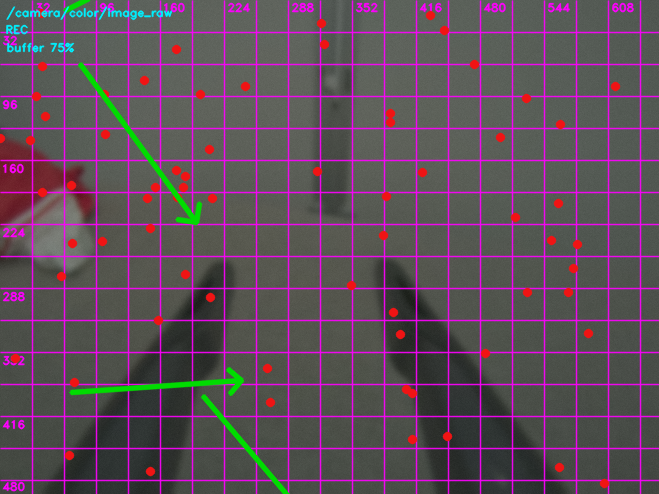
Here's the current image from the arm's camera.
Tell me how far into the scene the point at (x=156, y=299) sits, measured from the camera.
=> 11.3 inches
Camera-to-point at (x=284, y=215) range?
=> 17.7 inches
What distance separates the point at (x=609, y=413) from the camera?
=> 9.0 inches
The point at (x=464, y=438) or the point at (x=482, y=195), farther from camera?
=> the point at (x=482, y=195)
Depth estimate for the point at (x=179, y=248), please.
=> 14.0 inches
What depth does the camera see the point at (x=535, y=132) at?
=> 23.6 inches
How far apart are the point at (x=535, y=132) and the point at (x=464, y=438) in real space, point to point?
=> 25.7 inches
